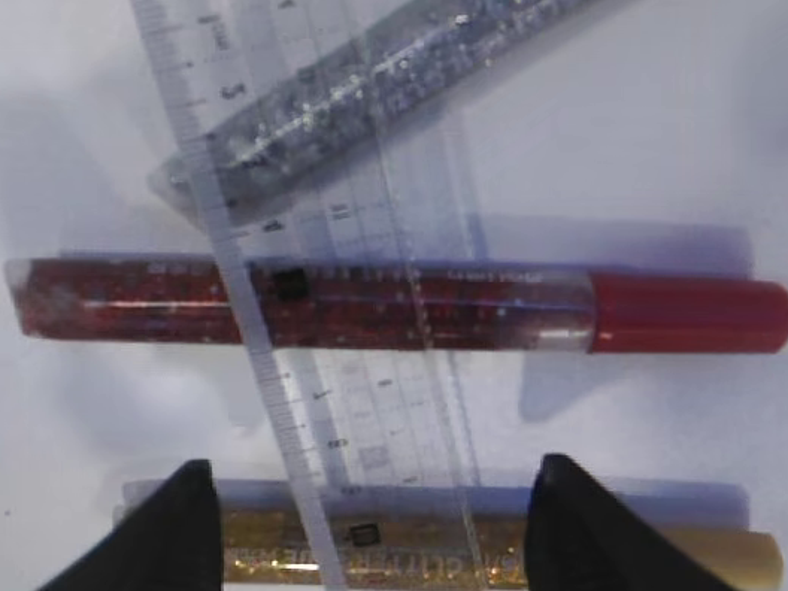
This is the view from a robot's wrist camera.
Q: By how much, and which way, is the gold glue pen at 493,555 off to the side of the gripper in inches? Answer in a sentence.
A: Measured left/right from the fingertips, the gold glue pen at 493,555 sits 0.9 inches right.
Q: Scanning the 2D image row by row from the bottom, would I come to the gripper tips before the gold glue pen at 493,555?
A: No.
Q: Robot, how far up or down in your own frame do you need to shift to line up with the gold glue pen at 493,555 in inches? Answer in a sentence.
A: In the wrist view, the vertical jog that puts the tool tip in line with the gold glue pen at 493,555 is 1.1 inches down.
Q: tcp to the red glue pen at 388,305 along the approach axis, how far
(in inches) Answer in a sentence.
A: Only counting the approach direction, the red glue pen at 388,305 is forward of the fingertip plane by 0.5 inches.
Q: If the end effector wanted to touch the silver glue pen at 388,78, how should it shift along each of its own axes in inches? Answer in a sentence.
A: Along the gripper's own axes, the silver glue pen at 388,78 is offset from the fingertips by 0.1 inches right, 2.4 inches up and 0.6 inches forward.
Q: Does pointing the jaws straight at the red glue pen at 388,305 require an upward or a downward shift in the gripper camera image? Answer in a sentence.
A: Going by the hand-eye camera, the hand must shift toward the red glue pen at 388,305 up.
